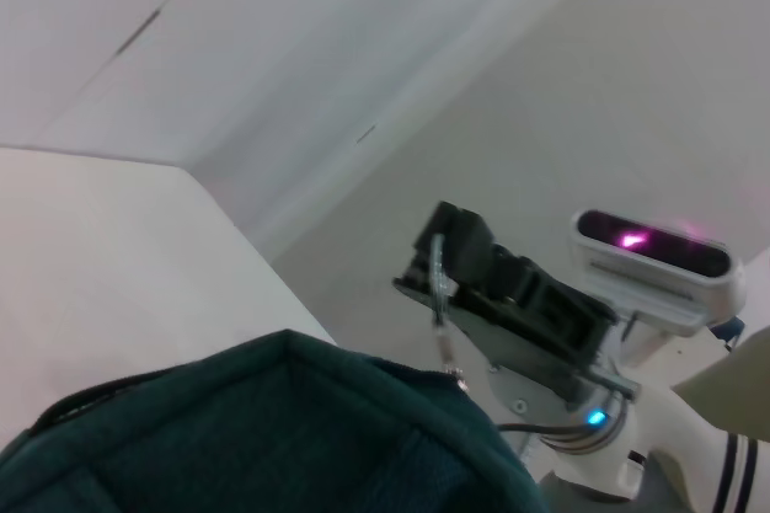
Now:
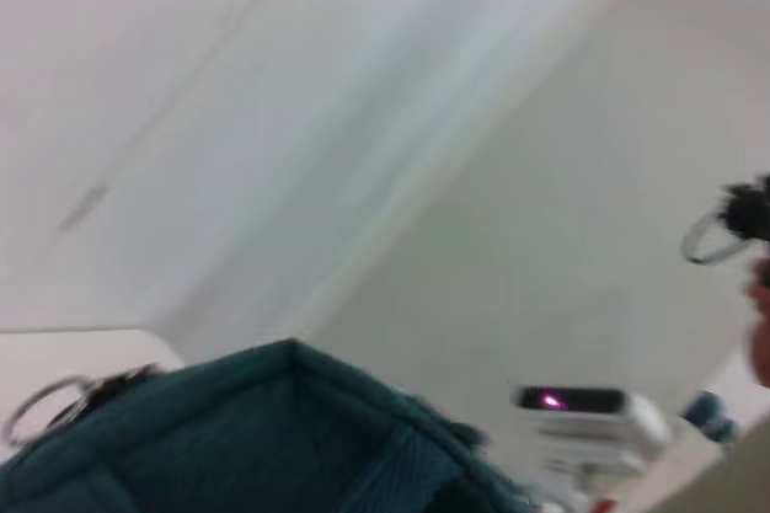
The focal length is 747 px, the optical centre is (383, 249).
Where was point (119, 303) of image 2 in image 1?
[160, 138]
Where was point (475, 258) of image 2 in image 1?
[510, 137]
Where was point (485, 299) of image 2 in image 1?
[515, 179]
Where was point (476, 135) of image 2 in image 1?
[528, 6]
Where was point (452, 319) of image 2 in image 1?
[479, 195]
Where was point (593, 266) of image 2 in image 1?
[629, 155]
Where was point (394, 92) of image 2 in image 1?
out of view
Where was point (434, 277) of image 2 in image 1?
[467, 152]
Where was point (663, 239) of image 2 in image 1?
[705, 133]
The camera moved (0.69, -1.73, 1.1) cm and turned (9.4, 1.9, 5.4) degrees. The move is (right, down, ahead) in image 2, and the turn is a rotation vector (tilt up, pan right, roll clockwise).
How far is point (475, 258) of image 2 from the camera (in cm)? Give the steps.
In image 1: (510, 137)
Lens distortion: small
Without the rotation = (510, 137) rotated by (-9.4, -1.9, -5.4) degrees = (478, 250)
Disparity in y = 250 - 258 = -8 px, too small to triangulate
Depth by eye ≈ 156.5 cm
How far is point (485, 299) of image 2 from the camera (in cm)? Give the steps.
In image 1: (515, 179)
Lens distortion: small
Without the rotation = (515, 179) rotated by (-9.4, -1.9, -5.4) degrees = (488, 291)
Disparity in y = 291 - 299 = -8 px, too small to triangulate
Depth by eye ≈ 156.5 cm
